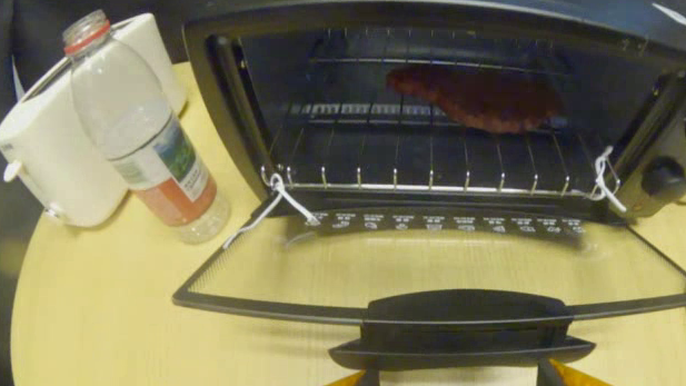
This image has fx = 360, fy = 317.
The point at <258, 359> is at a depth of 213 mm.
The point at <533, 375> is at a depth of 172 mm.
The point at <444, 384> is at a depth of 182 mm.
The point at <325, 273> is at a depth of 242 mm.
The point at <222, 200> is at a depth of 296 mm.
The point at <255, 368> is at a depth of 209 mm.
